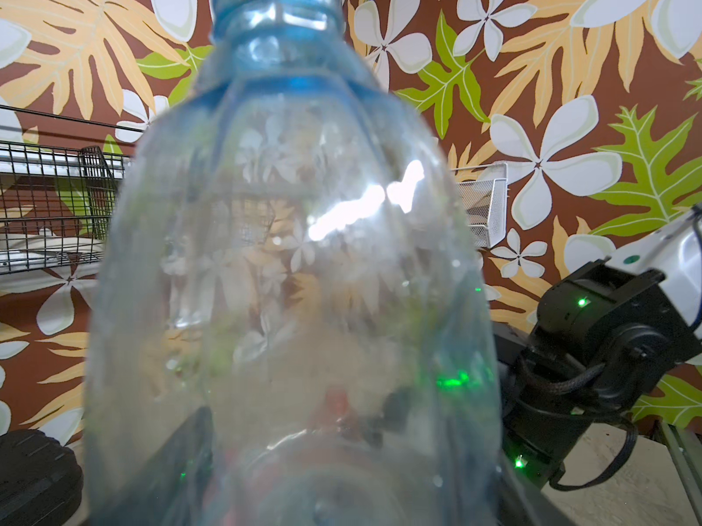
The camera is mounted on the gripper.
[request] Find the distance between pixel (540, 91) and pixel (175, 26). (in millimetres) Number only.
[reply] 660
[request] Is it more than 350 mm from the camera to pixel (428, 21)?
[reply] yes
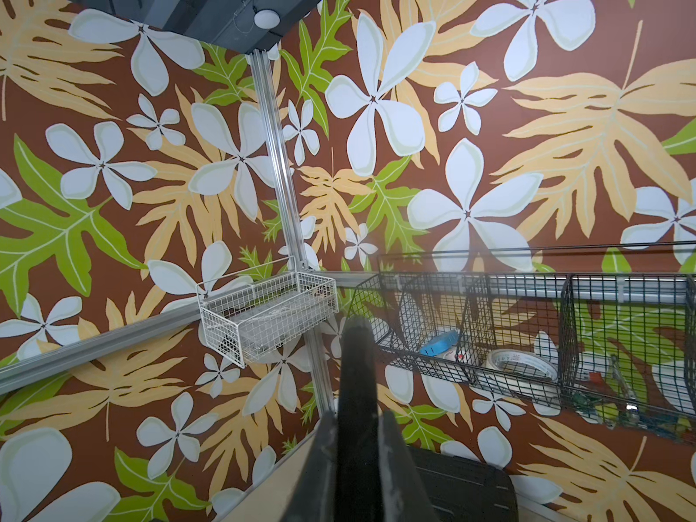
[request] Find the distance between pixel (474, 353) and pixel (534, 211). (in millimetres) Number only.
[reply] 224
[request] Is it more than 400 mm from the camera to pixel (518, 473)?
[reply] yes
